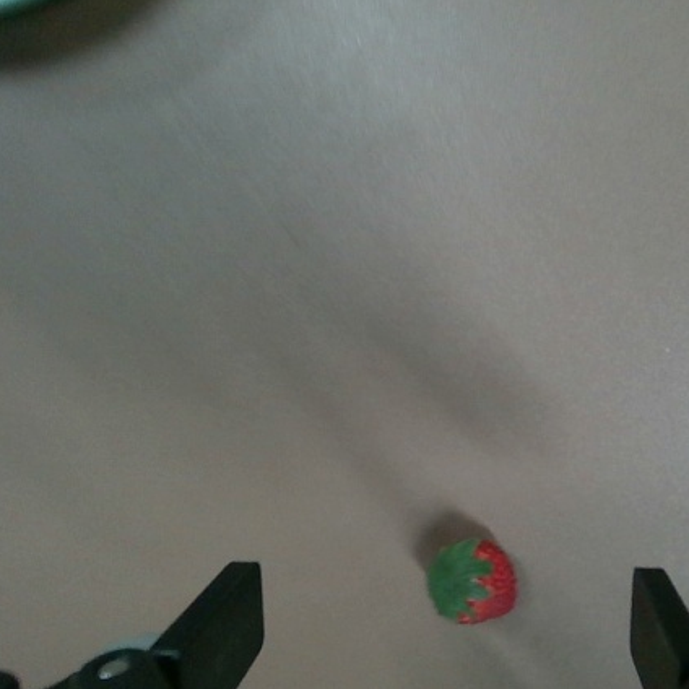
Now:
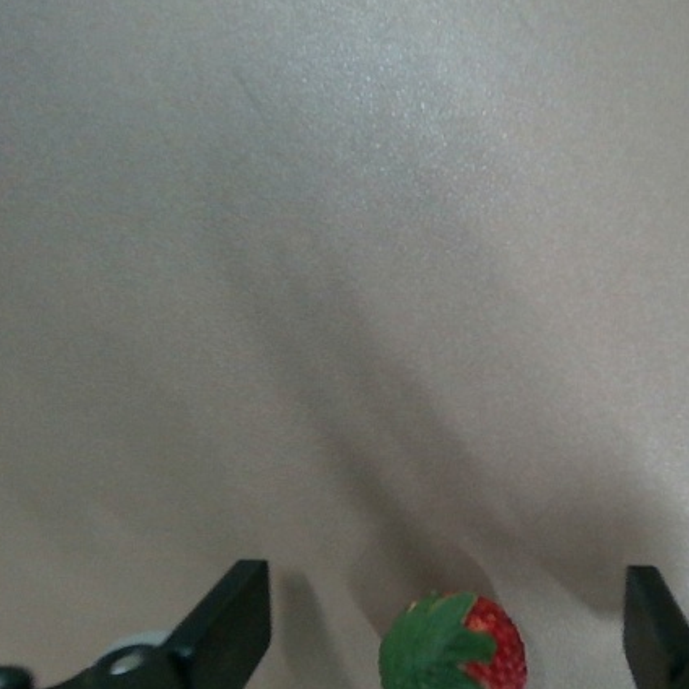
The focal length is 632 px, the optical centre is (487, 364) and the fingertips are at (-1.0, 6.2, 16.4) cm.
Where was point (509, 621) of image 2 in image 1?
[502, 551]
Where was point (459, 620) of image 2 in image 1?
[471, 554]
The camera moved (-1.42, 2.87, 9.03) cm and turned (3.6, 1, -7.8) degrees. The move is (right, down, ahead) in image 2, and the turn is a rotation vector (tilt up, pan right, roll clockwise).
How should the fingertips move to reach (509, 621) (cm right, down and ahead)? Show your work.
Same point in image 1: (502, 551)
Lens distortion: small
Corrected for the turn = (502, 551) rotated by (-3.6, -1, 7.8) degrees = (462, 595)
Parallax in x = 462 - 509 = -47 px
Pixels from centre = 462 - 487 = -25 px
Depth = (focal length * move right - pixels from centre * move ahead) / parallax = (632 * (-1.42) - (-25) * 9.03) / (-47) = (-897.44 - (-225.75)) / (-47) = -671.69 / (-47) = 14.3 cm
Right of the camera = (x - centre x) * depth / focal length = (509 - 487) * 14.3 / 632 = 0.5 cm
Down from the camera = (y - centre y) * depth / focal length = (621 - 364) * 14.3 / 632 = 5.8 cm
From the fingertips = (right, down, depth) - fingertips = (0.5, 5.8, 14.3) - (-1.0, 6.2, 16.4) = (1.5, -0.4, -2.1) cm
Between the fingers? yes
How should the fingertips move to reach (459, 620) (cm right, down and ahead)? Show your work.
Same point in image 1: (471, 554)
Lens distortion: small
Corrected for the turn = (471, 554) rotated by (-3.6, -1, 7.8) degrees = (431, 593)
Parallax in x = 431 - 459 = -28 px
Pixels from centre = 431 - 487 = -56 px
Depth = (focal length * move right - pixels from centre * move ahead) / parallax = (632 * (-1.42) - (-56) * 9.03) / (-28) = (-897.44 - (-505.68)) / (-28) = -391.76 / (-28) = 14.0 cm
Right of the camera = (x - centre x) * depth / focal length = (459 - 487) * 14.0 / 632 = -0.6 cm
Down from the camera = (y - centre y) * depth / focal length = (620 - 364) * 14.0 / 632 = 5.7 cm
From the fingertips = (right, down, depth) - fingertips = (-0.6, 5.7, 14.0) - (-1.0, 6.2, 16.4) = (0.4, -0.5, -2.4) cm
Between the fingers? yes
